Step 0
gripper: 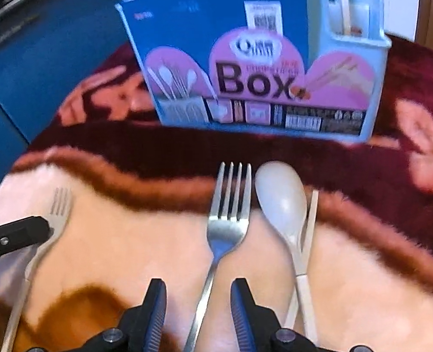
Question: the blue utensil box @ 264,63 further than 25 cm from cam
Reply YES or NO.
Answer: NO

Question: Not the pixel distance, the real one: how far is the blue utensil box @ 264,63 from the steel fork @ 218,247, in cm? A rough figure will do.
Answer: roughly 12 cm

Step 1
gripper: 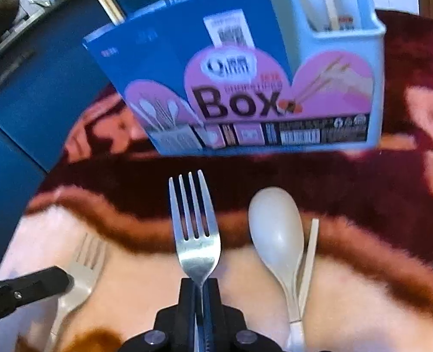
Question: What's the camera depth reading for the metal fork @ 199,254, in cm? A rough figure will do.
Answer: roughly 14 cm

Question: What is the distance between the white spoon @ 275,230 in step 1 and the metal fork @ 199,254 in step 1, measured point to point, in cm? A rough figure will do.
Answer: roughly 4 cm

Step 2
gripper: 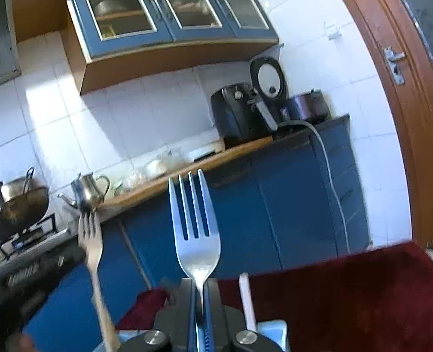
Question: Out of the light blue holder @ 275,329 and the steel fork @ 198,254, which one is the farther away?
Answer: the light blue holder

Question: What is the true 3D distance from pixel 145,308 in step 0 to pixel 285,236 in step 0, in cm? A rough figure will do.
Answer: roughly 8 cm

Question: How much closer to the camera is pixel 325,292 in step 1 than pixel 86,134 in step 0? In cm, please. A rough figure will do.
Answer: 13 cm

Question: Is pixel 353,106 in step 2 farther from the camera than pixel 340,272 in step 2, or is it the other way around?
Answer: pixel 353,106 in step 2

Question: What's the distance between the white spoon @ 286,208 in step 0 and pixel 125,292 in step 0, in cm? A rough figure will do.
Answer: roughly 10 cm

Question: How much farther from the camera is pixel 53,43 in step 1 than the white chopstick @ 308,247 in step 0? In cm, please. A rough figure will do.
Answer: 31 cm

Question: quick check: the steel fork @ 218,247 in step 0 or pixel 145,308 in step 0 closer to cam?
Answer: pixel 145,308 in step 0

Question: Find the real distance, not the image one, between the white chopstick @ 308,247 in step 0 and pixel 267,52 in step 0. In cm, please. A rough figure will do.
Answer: roughly 12 cm

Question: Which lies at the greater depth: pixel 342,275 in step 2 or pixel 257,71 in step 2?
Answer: pixel 257,71 in step 2

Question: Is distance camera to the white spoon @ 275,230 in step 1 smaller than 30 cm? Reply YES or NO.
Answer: YES

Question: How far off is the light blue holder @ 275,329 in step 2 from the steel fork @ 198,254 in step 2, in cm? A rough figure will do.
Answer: roughly 10 cm

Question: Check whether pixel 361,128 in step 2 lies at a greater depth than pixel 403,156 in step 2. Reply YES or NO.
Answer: YES

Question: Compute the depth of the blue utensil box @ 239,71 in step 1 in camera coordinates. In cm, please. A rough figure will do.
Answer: roughly 14 cm

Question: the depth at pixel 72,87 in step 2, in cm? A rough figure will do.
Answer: roughly 106 cm

